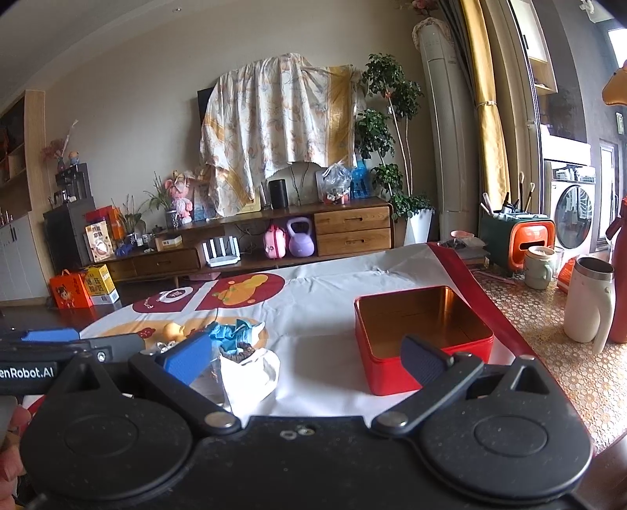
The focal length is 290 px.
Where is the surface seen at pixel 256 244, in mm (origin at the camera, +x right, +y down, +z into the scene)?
(-398, -178, 2244)

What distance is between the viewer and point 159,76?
1.815 meters

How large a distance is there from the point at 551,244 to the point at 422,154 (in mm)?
1497

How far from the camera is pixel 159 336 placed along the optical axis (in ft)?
1.870

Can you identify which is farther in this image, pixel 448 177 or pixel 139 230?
pixel 139 230

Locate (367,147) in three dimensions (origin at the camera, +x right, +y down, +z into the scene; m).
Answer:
(0.405, -0.811, 1.837)

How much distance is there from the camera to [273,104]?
6.043 feet

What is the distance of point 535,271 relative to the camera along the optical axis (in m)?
0.518

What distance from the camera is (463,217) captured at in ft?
5.750

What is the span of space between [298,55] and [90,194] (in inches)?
86.41

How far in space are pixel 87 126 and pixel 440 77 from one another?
296.8 cm

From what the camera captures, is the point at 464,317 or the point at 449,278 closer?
the point at 464,317

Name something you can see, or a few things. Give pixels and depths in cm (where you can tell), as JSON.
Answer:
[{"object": "empty red tin", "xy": [423, 334]}, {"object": "white pouch", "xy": [251, 373], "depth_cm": 39.7}]

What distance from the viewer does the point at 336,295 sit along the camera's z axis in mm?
667

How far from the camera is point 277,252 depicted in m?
1.979

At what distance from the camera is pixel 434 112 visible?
64.63 inches

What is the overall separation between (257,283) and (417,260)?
42.7 centimetres
